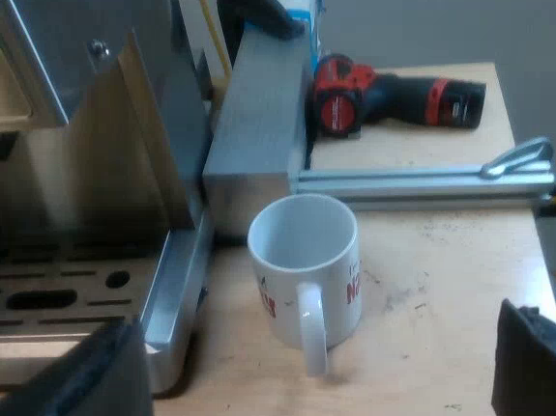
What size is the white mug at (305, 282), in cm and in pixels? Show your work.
True size ≈ 13.7 cm
Opposite edges: (299, 194), (312, 373)
Apparent size = √((312 − 299)² + (373 − 194)²) = 179 px
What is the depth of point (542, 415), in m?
0.092
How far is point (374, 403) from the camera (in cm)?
43.0
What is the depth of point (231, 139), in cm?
55.5
